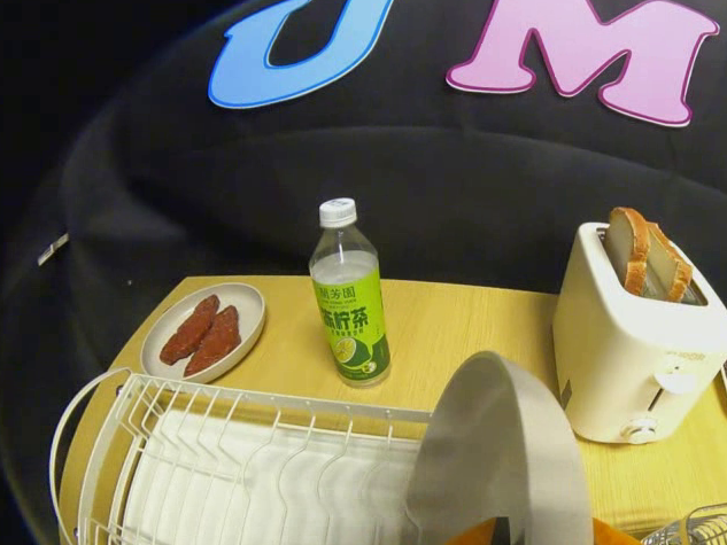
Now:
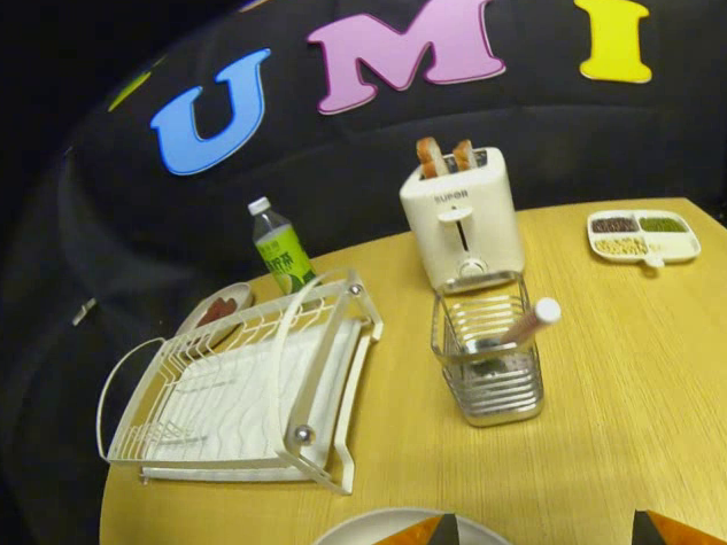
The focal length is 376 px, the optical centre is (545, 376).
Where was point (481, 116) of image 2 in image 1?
[634, 170]
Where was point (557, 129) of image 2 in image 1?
[698, 216]
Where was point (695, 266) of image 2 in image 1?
out of view
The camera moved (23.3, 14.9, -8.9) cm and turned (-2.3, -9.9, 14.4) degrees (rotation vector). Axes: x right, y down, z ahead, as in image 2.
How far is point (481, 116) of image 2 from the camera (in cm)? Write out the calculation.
Match in image 1: (634, 170)
Lens distortion: too large to triangulate
Estimated depth ≈ 52.0 cm
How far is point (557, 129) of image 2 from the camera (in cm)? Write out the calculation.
Match in image 1: (698, 216)
Lens distortion: too large to triangulate
Estimated depth ≈ 57.0 cm
